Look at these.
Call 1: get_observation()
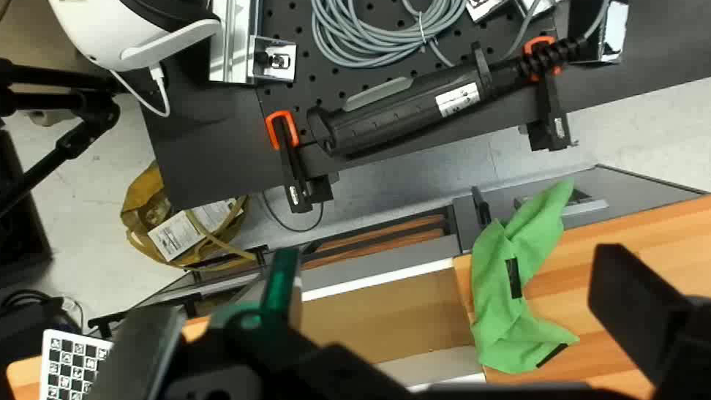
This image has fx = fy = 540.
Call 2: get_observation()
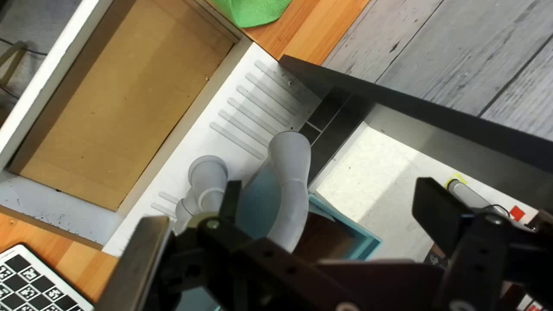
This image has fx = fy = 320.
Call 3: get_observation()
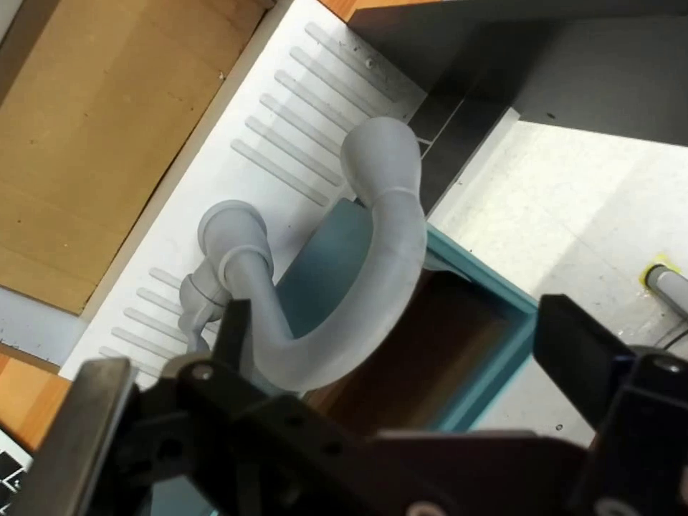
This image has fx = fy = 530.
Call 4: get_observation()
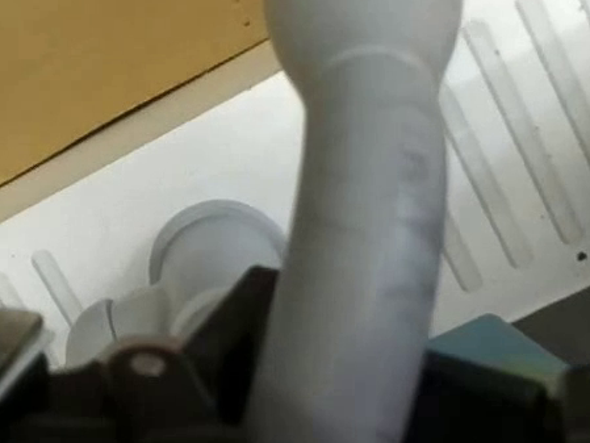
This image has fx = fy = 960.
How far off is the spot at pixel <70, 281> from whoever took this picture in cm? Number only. 35.2
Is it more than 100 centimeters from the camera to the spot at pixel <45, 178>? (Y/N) N
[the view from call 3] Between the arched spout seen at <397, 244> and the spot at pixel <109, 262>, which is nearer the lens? arched spout seen at <397, 244>
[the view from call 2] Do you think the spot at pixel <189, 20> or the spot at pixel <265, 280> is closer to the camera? spot at pixel <265, 280>
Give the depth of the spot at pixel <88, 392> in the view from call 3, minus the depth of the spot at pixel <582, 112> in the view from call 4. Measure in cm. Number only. -25.1
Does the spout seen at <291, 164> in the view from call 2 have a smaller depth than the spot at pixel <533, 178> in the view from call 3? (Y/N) Y
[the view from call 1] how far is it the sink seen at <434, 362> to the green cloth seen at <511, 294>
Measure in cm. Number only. 21.5
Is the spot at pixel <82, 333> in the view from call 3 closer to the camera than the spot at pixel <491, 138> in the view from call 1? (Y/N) Y
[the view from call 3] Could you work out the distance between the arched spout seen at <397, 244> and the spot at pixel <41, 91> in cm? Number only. 34.4
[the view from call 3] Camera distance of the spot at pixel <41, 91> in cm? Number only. 40.0
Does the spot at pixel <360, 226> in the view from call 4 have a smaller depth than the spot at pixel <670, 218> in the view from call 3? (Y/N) Y
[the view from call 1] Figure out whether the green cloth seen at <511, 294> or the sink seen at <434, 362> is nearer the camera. green cloth
